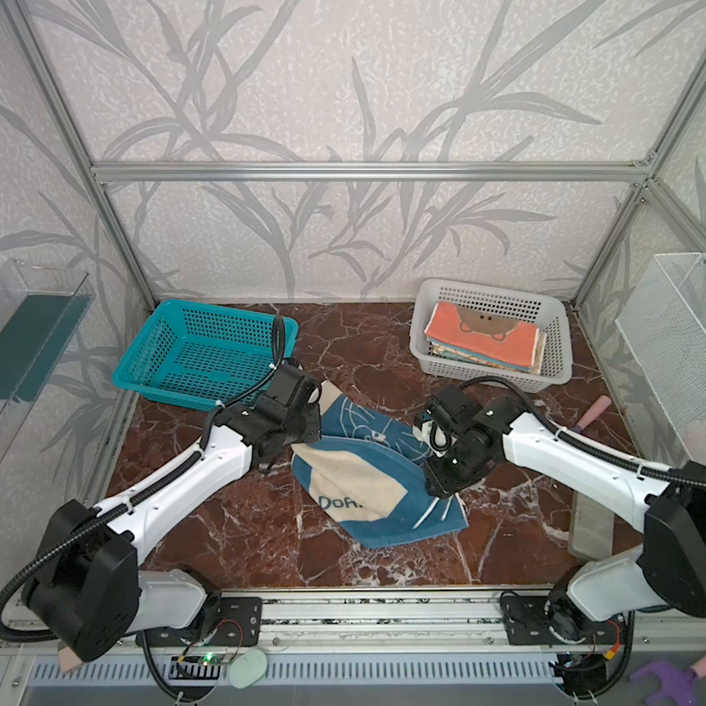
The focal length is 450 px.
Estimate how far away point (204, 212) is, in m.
1.08
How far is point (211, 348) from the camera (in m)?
1.15
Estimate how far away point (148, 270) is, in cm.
120.1
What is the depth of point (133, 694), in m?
0.71
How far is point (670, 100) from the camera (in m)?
0.88
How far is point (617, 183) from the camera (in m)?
1.02
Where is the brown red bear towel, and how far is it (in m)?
(501, 333), 1.107 m
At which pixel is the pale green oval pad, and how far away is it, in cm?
(248, 666), 70.3 cm
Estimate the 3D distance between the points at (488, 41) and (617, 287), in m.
0.69
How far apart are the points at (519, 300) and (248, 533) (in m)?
0.83
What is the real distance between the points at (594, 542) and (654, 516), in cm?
45.9
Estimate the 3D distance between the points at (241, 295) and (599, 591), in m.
1.05
